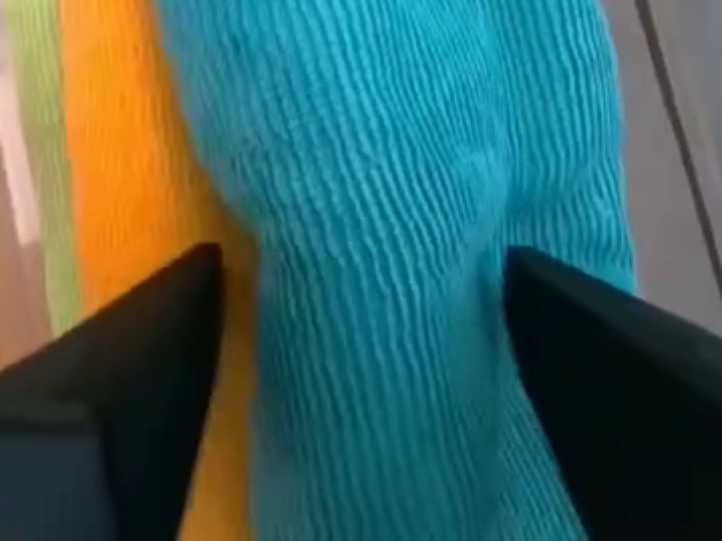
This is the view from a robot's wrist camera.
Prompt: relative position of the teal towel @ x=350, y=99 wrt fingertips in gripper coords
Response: 0.003 m left, 0.035 m up and 0.008 m back

